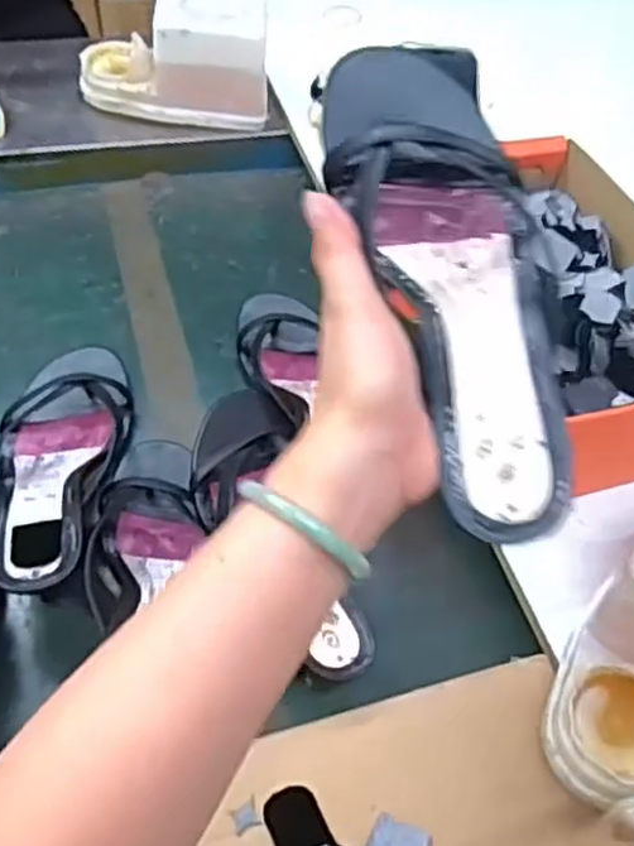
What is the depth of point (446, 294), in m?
0.36
